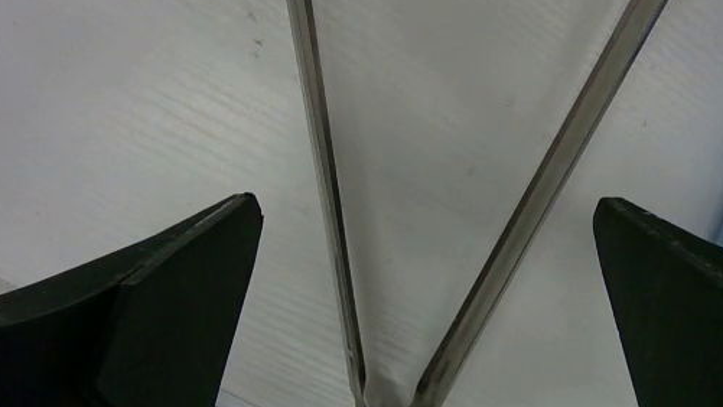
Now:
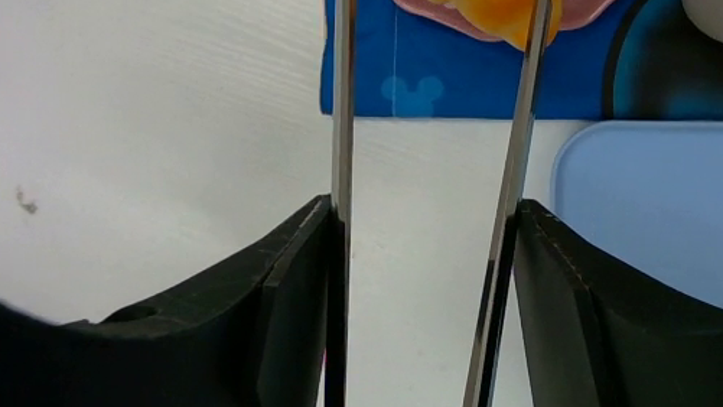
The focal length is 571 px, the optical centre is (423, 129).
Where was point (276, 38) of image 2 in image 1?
out of view
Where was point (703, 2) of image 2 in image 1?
out of view
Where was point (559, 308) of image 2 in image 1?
on the gripper
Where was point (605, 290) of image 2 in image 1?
on the gripper
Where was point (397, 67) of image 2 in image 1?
out of view
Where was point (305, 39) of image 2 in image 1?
out of view
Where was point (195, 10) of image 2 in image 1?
out of view
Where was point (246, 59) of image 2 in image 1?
out of view
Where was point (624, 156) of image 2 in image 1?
out of view
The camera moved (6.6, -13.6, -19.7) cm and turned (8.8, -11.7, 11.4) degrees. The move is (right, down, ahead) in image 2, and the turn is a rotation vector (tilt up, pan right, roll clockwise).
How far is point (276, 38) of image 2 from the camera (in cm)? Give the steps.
Match in image 1: out of view, so can't triangulate
Depth by eye ≈ 35.0 cm
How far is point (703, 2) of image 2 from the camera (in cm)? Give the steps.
Match in image 1: out of view, so can't triangulate
Depth by eye ≈ 26.2 cm
